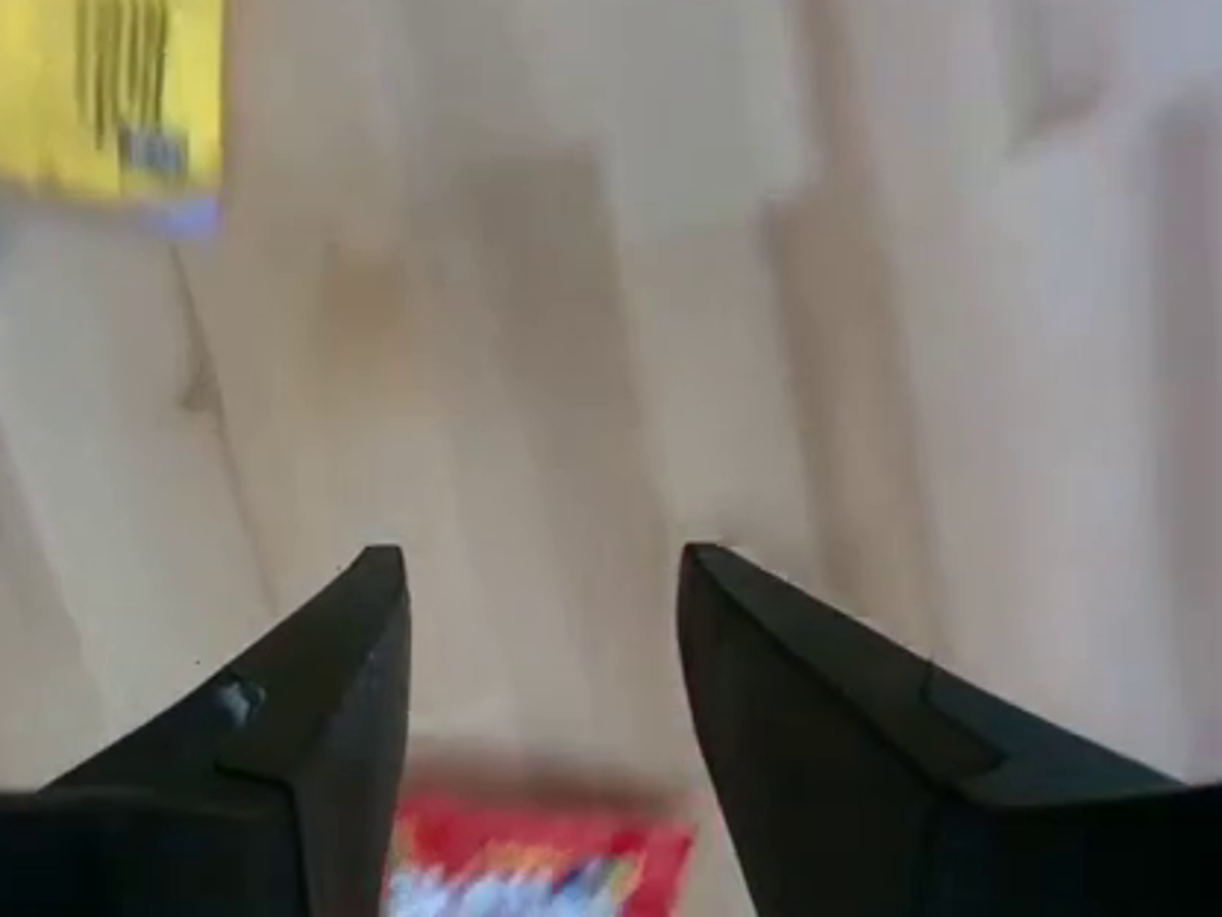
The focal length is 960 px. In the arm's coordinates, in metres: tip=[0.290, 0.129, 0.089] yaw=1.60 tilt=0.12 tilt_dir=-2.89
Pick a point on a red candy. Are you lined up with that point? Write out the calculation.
Red candy: at (512, 897)
Going straight down, the gripper lands at: (538, 411)
Error right in the picture ≈ -0.003 m
Error up in the picture ≈ -0.112 m
Picture right, in the arm's axes = (cos(yaw), sin(yaw)) = (cos(1.60), sin(1.60)) = (-0.029, 1.000)
Picture up, in the arm's axes = (-sin(yaw), cos(yaw)) = (-1.000, -0.029)
Move = error right * picture right + error up * picture up = -0.003 * (-0.029, 1.000) + (-0.112) * (-1.000, -0.029) = (0.112, 0.000) m
Goal = tip + move = (0.290, 0.129) + (0.112, 0.000) = (0.402, 0.129) m
Distance to move = sqrt(0.112^2 + 0.000^2) = 0.112 m
Lined up (within 0.02 m)? 0.112 >= 0.02, so no
